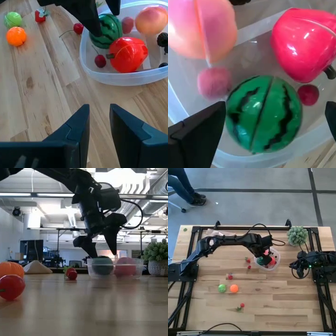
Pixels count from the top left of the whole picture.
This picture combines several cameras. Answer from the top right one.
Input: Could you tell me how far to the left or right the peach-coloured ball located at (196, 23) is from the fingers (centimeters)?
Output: left by 5.1
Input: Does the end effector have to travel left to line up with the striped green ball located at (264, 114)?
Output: Yes
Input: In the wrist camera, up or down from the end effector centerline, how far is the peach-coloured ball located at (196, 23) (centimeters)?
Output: up by 5.7
